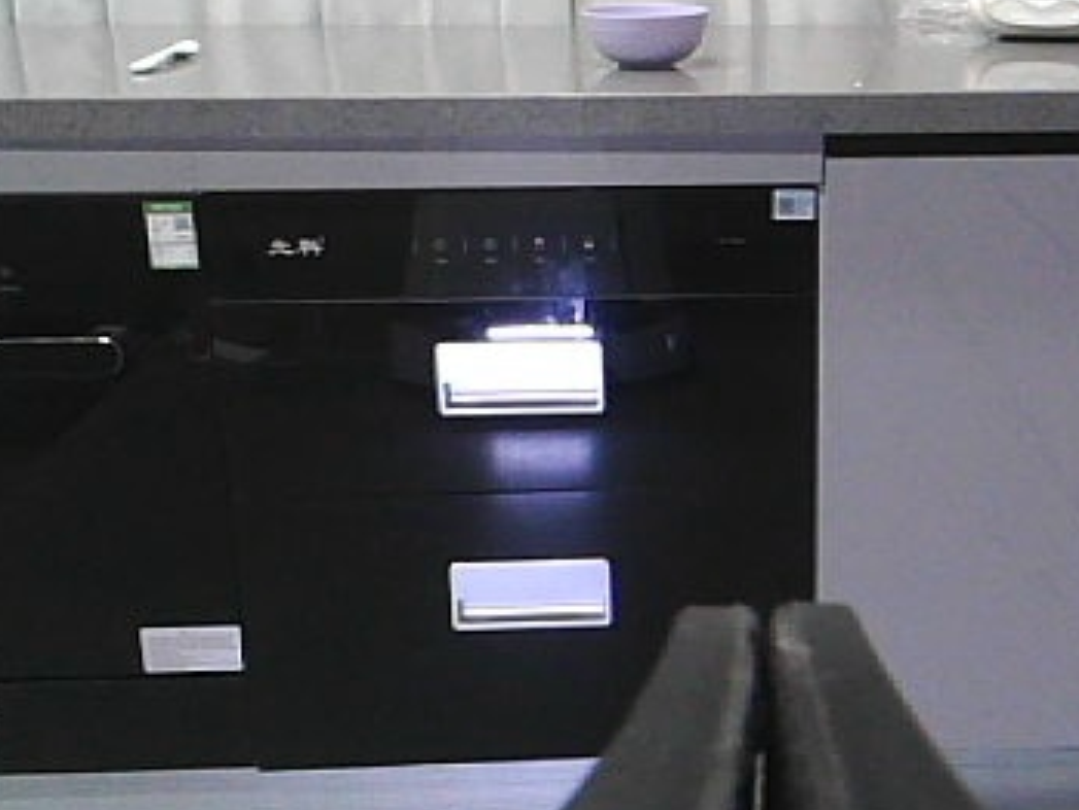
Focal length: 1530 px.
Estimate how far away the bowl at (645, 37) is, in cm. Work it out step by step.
Actual size ~ 11.0 cm
Edge pixels: (592, 37), (700, 37)
Apparent size = 700 - 592 = 108 px
Distance = focal length * actual size / apparent size = 1530 * 11.0 / 108 = 155.8 cm
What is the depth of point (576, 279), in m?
1.490
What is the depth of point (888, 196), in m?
1.473
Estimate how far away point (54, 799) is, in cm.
164.0
